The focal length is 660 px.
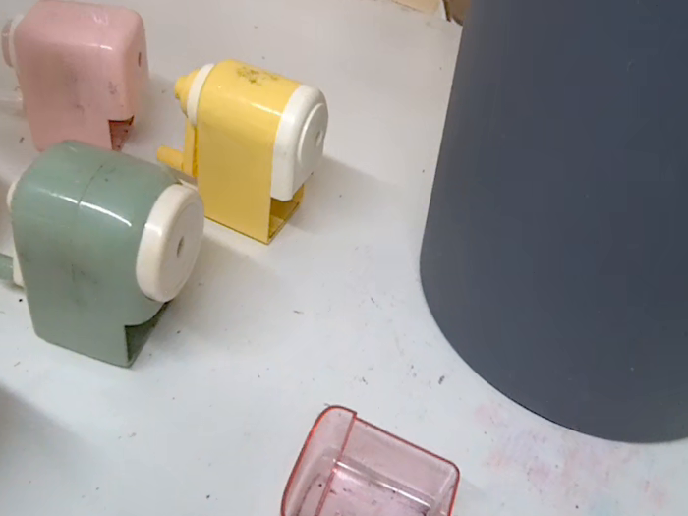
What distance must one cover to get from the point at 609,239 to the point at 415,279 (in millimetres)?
147

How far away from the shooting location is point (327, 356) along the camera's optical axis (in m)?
0.34

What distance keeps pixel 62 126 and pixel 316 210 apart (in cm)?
16.4

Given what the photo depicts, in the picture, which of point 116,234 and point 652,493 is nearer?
point 116,234

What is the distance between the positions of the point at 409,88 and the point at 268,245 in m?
0.24

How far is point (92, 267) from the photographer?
27.7 centimetres

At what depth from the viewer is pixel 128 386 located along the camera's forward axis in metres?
0.31

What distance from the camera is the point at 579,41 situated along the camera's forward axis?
228 millimetres

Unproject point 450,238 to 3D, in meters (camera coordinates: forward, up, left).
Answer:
(0.326, 0.009, -0.052)

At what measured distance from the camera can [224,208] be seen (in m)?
0.39

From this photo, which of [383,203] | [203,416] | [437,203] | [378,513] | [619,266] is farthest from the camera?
[383,203]

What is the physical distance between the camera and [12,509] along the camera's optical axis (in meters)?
0.26

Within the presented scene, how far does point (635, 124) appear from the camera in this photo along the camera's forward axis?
22.9 centimetres

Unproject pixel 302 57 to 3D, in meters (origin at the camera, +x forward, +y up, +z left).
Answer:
(0.586, 0.166, 0.038)

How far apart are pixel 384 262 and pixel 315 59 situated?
0.841 feet

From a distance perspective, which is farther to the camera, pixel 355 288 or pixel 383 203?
pixel 383 203

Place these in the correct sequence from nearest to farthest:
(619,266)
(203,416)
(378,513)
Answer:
(619,266), (378,513), (203,416)

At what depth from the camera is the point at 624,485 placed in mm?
310

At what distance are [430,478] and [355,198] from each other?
20.3cm

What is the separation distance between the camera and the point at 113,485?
0.897 feet

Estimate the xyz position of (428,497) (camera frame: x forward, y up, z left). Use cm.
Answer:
(28.6, -9.6, -3.6)

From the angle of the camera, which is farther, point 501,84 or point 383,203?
point 383,203

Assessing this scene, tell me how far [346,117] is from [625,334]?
0.30m
